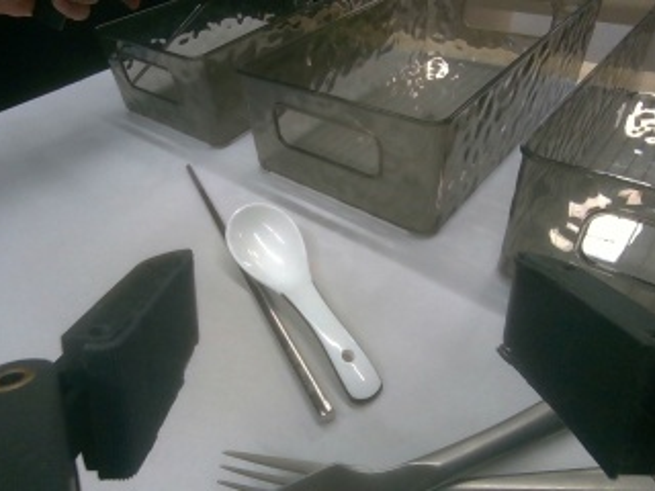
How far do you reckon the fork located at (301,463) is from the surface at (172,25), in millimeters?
436 millimeters.
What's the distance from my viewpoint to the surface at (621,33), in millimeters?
388 millimeters.
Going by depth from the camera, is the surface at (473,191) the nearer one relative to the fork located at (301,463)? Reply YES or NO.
NO.
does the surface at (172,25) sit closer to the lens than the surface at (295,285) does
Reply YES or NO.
NO.
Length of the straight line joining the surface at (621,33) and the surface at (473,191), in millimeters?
234 millimeters.
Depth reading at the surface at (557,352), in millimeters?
84 millimeters.
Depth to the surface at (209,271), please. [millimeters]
264 millimeters.
